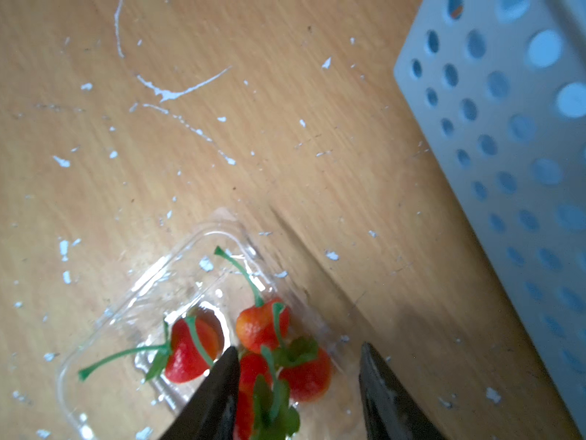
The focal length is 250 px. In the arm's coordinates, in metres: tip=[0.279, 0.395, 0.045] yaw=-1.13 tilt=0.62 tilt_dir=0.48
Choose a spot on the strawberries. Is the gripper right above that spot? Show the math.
Strawberries: pixel (256, 327)
Where the gripper would land: (292, 333)
Gap right in the image ≈ -0.017 m
Gap up in the image ≈ 0.006 m
Image right, in the arm's axes = (cos(yaw), sin(yaw)) = (cos(-1.13), sin(-1.13)) = (0.427, -0.904)
Image up, in the arm's axes = (-sin(yaw), cos(yaw)) = (0.904, 0.427)
Move = gap right * image right + gap up * image up = -0.017 * (0.427, -0.904) + 0.006 * (0.904, 0.427) = (-0.002, 0.018) m
Target = tip + move = (0.279, 0.395) + (-0.002, 0.018) = (0.277, 0.413) m
Distance to move = sqrt((-0.002)^2 + 0.018^2) = 0.018 m
Lined up (within 0.02 m)? 0.018 < 0.02, so yes
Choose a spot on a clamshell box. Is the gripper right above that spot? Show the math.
Clamshell box: pixel (150, 305)
Where the gripper would land: (292, 333)
Gap right in the image ≈ -0.079 m
Gap up in the image ≈ 0.012 m
Image right, in the arm's axes = (cos(yaw), sin(yaw)) = (cos(-1.13), sin(-1.13)) = (0.427, -0.904)
Image up, in the arm's axes = (-sin(yaw), cos(yaw)) = (0.904, 0.427)
Move = gap right * image right + gap up * image up = -0.079 * (0.427, -0.904) + 0.012 * (0.904, 0.427) = (-0.023, 0.077) m
Target = tip + move = (0.279, 0.395) + (-0.023, 0.077) = (0.256, 0.472) m
Distance to move = sqrt((-0.023)^2 + 0.077^2) = 0.080 m
Lined up (within 0.02 m)? 0.080 >= 0.02, so no
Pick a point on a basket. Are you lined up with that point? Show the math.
Basket: pixel (526, 153)
Where the gripper would land: (292, 333)
Gap right in the image ≈ 0.076 m
Gap up in the image ≈ 0.068 m
Image right, in the arm's axes = (cos(yaw), sin(yaw)) = (cos(-1.13), sin(-1.13)) = (0.427, -0.904)
Image up, in the arm's axes = (-sin(yaw), cos(yaw)) = (0.904, 0.427)
Move = gap right * image right + gap up * image up = 0.076 * (0.427, -0.904) + 0.068 * (0.904, 0.427) = (0.094, -0.040) m
Target = tip + move = (0.279, 0.395) + (0.094, -0.040) = (0.373, 0.355) m
Distance to move = sqrt(0.094^2 + (-0.040)^2) = 0.102 m
Lined up (within 0.02 m)? 0.102 >= 0.02, so no
